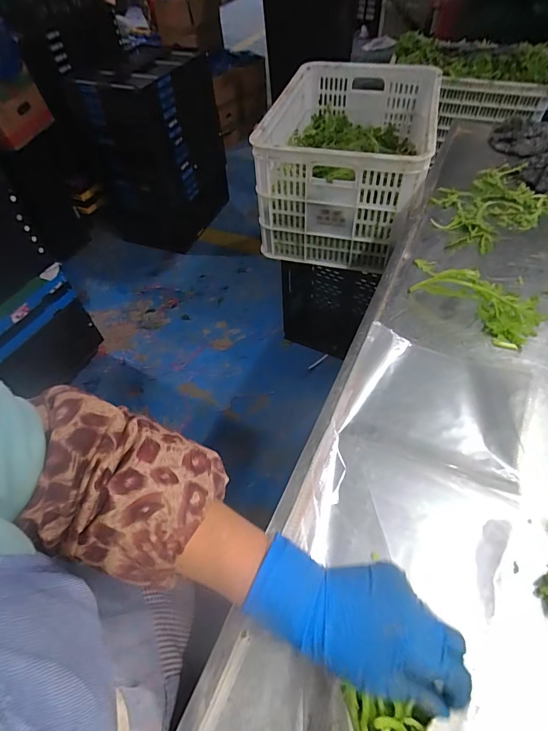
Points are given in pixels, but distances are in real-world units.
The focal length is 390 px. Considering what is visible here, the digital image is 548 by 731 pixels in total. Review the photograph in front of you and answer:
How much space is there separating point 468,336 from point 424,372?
4.31 inches

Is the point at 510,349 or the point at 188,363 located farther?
the point at 188,363

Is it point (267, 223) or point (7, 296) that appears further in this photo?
point (7, 296)

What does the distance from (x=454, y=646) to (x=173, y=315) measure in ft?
5.702

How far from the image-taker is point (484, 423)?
522 mm

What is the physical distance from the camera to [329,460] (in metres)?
0.495

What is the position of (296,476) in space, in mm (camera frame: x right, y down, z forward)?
(27, 134, 477)

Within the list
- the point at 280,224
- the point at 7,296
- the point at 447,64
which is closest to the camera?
the point at 280,224

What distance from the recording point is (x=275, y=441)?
1464mm

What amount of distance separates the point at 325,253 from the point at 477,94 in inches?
38.97

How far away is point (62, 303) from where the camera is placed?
4.479 ft

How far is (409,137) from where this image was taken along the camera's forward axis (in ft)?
4.043

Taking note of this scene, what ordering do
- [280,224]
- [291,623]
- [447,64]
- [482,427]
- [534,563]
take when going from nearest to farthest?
1. [291,623]
2. [534,563]
3. [482,427]
4. [280,224]
5. [447,64]

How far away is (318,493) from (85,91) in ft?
5.753

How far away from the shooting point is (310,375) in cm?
160.8

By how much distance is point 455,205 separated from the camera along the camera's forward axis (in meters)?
0.831

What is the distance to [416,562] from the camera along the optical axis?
0.435 meters

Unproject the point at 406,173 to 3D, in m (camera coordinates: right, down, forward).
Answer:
(0.285, -0.412, 0.845)

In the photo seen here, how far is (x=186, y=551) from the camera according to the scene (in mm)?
292

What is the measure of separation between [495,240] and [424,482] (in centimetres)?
53.6

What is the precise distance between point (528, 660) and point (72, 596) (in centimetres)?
42.0

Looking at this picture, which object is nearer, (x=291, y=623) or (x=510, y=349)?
(x=291, y=623)

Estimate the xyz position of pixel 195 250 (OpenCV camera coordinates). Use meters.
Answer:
(-0.428, -0.625, 2.135)
